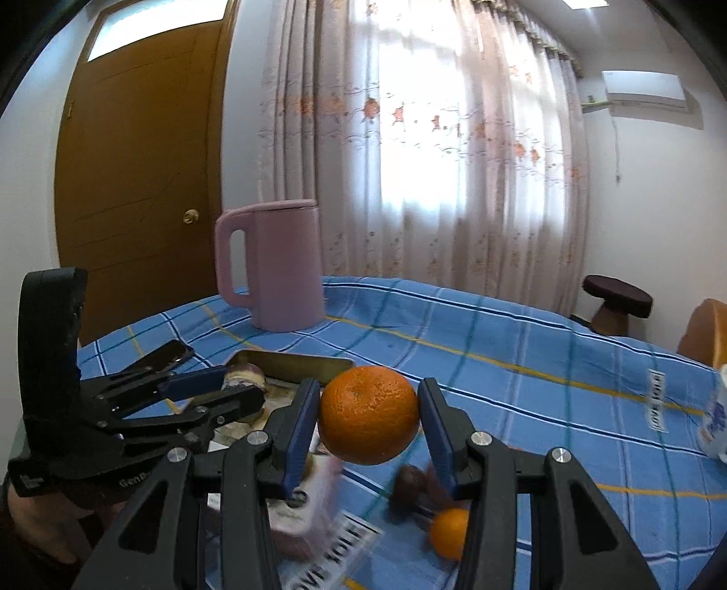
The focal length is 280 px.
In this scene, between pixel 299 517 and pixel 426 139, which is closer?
pixel 299 517

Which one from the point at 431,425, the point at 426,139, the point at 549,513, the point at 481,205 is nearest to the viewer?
the point at 549,513

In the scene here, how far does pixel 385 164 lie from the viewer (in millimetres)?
1040

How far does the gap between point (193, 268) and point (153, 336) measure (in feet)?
2.281

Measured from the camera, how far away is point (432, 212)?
1.224 m

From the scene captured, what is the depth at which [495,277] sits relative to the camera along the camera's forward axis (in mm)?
1471

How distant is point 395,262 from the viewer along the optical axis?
49.15 inches

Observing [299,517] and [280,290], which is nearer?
[299,517]

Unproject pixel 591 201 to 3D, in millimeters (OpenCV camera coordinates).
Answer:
(1899, -941, 1642)

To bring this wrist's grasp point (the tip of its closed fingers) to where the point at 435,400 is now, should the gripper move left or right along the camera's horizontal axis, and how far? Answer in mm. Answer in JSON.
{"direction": "right", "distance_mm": 25}

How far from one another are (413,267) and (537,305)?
3.884 feet

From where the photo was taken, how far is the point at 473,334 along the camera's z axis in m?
0.387

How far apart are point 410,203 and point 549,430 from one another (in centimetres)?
115.6

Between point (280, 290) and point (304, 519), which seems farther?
point (280, 290)

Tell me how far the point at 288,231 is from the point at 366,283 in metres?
0.181

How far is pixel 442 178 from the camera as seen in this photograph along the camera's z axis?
1.191m

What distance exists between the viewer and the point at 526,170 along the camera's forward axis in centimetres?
135.8

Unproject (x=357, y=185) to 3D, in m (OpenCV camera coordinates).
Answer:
(-0.036, -0.513, 1.044)

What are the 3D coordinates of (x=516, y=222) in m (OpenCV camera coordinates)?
(0.899, -0.543, 1.441)

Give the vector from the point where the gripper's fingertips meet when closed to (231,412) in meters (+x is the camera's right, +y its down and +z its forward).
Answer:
(-0.080, 0.022, 0.011)

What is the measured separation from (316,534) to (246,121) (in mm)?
1165

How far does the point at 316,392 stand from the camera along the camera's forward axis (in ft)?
0.373

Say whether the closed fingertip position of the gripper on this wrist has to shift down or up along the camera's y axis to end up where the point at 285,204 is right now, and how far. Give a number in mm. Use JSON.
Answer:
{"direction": "up", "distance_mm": 203}

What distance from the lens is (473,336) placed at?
1.266 ft

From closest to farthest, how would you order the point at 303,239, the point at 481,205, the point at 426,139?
the point at 303,239
the point at 426,139
the point at 481,205

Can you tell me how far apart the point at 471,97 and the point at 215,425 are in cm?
159.2

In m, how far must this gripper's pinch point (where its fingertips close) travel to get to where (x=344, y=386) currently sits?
0.019
